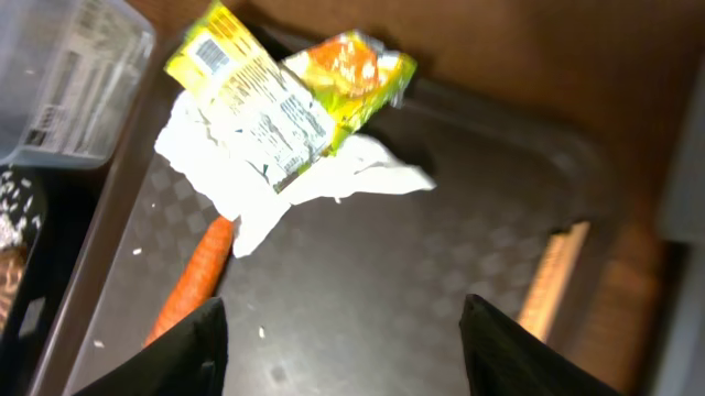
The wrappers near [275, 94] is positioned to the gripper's left.
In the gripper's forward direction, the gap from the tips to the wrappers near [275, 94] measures 0.140 m.
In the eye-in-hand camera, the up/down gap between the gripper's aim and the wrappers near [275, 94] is 0.039 m up.
